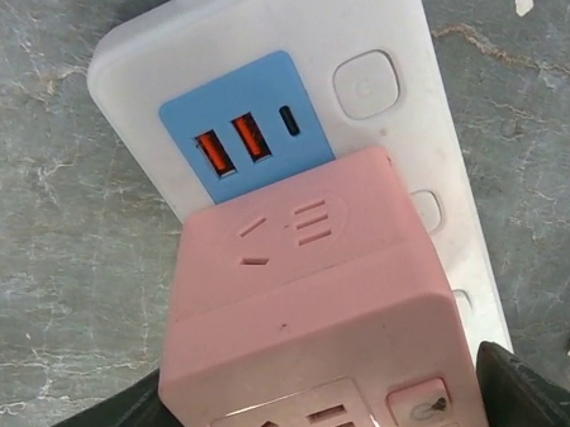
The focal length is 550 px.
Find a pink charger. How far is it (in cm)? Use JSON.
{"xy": [318, 383], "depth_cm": 10.9}
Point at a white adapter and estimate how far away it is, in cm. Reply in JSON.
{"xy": [266, 76], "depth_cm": 13.4}
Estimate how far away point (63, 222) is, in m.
0.165
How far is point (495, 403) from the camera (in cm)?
12.6
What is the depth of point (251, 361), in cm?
10.3
